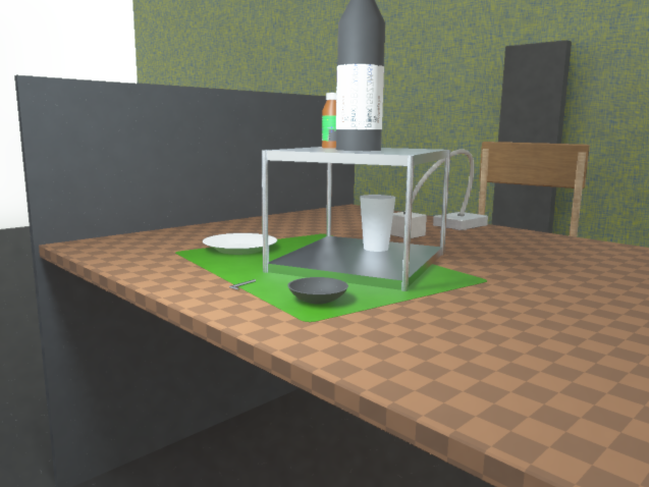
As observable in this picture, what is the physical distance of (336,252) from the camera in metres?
1.133

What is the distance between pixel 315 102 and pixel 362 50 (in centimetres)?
79.4

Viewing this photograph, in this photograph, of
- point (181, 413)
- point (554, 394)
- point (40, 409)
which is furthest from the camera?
point (40, 409)

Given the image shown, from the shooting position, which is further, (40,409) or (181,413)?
(40,409)

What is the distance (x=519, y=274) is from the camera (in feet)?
3.432

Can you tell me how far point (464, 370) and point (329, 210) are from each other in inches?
27.89

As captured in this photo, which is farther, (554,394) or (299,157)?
(299,157)

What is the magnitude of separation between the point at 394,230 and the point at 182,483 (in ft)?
2.781

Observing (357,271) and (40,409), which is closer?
(357,271)

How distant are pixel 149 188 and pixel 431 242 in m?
0.729

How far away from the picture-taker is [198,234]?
1.382 metres

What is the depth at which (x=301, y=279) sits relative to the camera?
0.903m

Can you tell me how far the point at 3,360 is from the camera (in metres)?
2.121

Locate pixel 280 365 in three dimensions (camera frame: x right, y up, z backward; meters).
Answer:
(-0.053, -0.147, -0.659)

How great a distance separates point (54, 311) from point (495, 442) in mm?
1125

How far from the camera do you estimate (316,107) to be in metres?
1.773

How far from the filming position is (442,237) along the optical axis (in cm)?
118.6

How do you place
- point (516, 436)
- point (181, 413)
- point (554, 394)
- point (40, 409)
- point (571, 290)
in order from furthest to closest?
point (40, 409)
point (181, 413)
point (571, 290)
point (554, 394)
point (516, 436)

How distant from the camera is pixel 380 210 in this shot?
111.7 cm

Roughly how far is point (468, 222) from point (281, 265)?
0.685 m

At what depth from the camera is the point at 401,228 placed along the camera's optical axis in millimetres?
1375

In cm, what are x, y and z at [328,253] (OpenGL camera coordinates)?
(0.8, -2.0, -112.2)

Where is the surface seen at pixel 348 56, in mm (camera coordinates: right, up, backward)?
(44, 340, -995)
